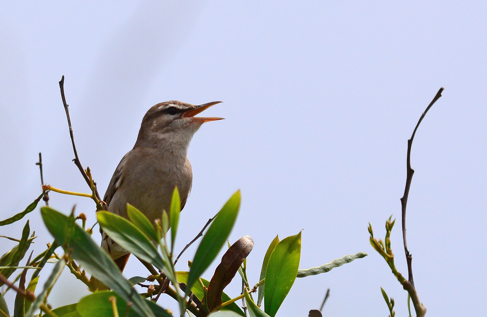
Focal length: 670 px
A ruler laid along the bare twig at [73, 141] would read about 7 cm.
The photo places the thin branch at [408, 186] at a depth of 34 cm.
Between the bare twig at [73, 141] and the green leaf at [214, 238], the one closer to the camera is the green leaf.
